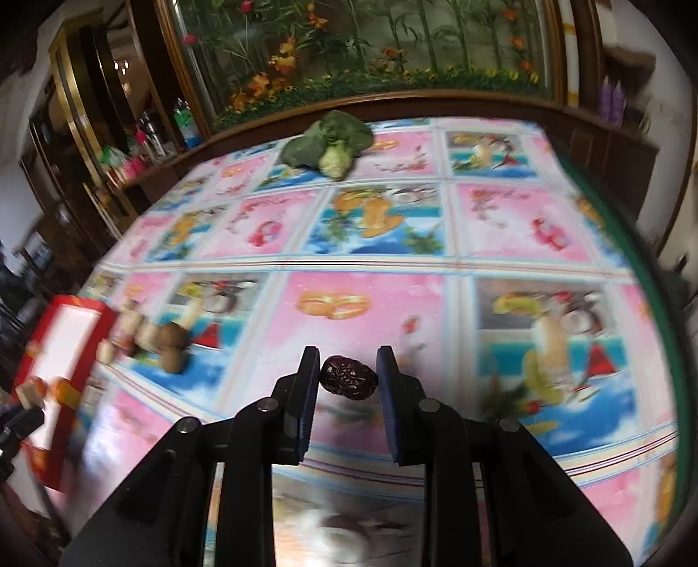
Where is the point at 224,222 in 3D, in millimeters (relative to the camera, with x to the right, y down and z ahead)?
(-162, -87, 325)

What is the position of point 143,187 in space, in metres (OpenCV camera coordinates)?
(-1.308, -0.649, 1.278)

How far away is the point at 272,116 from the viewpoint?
1.033 meters

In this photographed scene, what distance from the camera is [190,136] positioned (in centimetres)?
112.6

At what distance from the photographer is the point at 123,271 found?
12.84 inches

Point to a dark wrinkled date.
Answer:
[349, 382]

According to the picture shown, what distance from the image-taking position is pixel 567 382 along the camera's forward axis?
11.2cm

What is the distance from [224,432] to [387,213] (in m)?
0.236

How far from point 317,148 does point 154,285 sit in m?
0.270

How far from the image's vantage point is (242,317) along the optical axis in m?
0.202

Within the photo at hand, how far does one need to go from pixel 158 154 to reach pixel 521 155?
6.343 ft

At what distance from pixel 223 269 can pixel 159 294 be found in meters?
0.091

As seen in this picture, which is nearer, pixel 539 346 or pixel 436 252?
pixel 539 346

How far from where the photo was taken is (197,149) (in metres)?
1.156

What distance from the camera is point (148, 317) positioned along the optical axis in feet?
0.761

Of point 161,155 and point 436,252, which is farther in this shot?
point 161,155

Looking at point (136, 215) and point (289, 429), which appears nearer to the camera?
point (289, 429)

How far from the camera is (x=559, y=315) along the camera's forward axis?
0.463ft
